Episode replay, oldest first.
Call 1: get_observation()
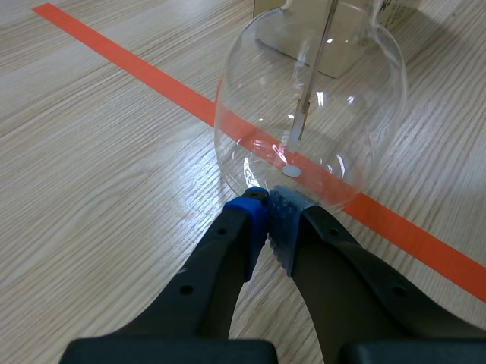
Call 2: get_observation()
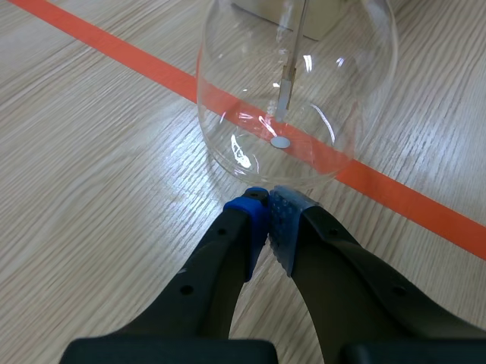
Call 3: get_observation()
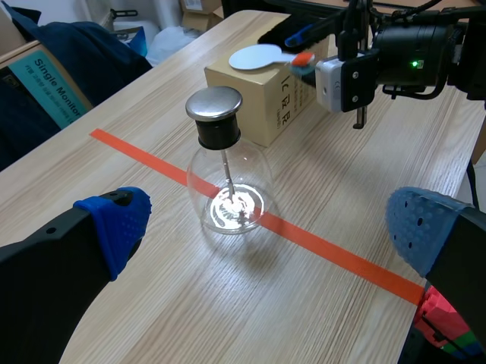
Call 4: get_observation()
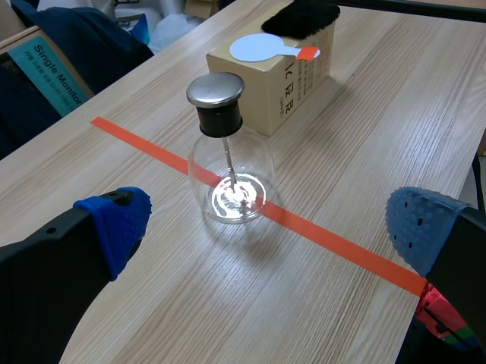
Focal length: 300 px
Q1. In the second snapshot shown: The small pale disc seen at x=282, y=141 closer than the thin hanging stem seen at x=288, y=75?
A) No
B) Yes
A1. B

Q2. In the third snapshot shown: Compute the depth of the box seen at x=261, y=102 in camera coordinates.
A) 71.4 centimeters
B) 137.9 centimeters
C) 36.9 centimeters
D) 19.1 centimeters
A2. C

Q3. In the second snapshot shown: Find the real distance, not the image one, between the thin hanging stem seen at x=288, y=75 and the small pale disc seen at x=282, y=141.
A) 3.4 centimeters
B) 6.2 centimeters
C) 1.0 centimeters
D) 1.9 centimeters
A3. B

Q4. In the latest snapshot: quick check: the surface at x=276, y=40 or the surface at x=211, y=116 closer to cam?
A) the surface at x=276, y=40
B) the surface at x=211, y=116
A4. B

